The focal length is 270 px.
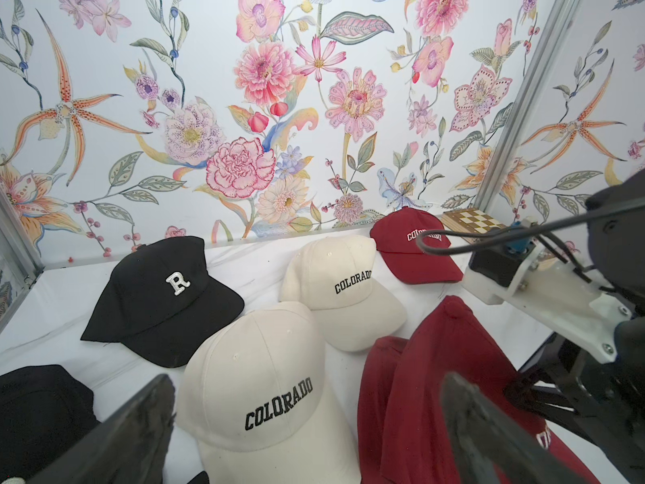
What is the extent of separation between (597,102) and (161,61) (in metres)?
0.924

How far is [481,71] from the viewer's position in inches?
27.41

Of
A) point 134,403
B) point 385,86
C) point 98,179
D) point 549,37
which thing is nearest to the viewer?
point 134,403

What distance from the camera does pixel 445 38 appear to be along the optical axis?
0.626 m

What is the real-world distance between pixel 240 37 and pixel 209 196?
0.303 meters

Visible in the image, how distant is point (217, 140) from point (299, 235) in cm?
30.3

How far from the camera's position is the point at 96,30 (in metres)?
0.410

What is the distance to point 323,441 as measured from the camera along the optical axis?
13.20 inches

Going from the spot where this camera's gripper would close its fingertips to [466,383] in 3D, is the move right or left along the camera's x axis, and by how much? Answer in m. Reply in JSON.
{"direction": "right", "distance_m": 0.050}

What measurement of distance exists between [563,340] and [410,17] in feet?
2.081

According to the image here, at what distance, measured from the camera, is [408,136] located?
2.383ft

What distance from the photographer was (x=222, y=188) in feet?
2.009

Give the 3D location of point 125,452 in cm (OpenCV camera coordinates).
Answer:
(-5.3, 5.3, 7.1)

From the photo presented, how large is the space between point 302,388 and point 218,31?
22.05 inches

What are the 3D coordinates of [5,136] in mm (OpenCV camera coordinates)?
(-540, -167, 429)

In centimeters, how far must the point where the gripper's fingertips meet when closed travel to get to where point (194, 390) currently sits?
27.1

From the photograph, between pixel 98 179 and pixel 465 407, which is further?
pixel 98 179

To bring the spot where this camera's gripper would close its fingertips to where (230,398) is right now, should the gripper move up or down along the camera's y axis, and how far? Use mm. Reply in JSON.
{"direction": "down", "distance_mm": 107}

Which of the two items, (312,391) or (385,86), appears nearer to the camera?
(312,391)

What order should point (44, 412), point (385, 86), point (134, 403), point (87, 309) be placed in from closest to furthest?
point (134, 403)
point (44, 412)
point (87, 309)
point (385, 86)

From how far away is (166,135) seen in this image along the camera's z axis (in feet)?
1.711

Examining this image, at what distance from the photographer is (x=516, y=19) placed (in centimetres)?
65.8

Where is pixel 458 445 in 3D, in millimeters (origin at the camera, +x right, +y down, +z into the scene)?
(43, 60, 89)

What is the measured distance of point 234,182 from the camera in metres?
0.616

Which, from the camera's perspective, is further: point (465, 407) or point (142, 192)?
point (142, 192)

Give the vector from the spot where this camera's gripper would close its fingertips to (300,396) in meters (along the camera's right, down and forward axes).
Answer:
(-0.022, 0.118, 0.220)

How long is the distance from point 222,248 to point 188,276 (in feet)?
0.574
